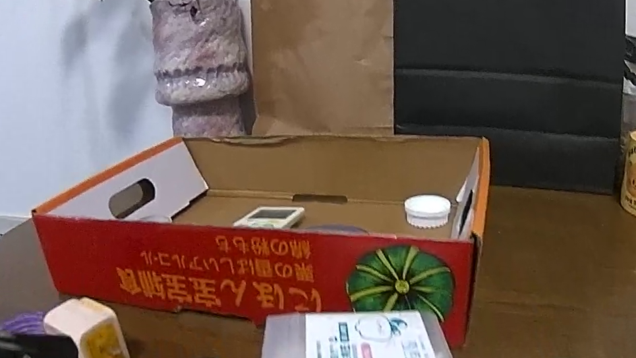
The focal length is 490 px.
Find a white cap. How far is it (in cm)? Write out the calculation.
Location: (427, 209)
Endpoints: (405, 211), (450, 211)
Span in the image = 450 - 405 = 45 px
True span ≈ 4.0 cm
Depth = focal length × true span / span in the image = 490 × 4.0 / 45 = 43.6 cm
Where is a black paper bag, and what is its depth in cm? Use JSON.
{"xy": [508, 13], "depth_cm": 46.8}
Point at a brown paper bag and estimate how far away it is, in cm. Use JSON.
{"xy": [321, 22], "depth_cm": 56.4}
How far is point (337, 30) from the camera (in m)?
0.560
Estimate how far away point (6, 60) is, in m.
0.764
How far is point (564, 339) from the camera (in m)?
0.282
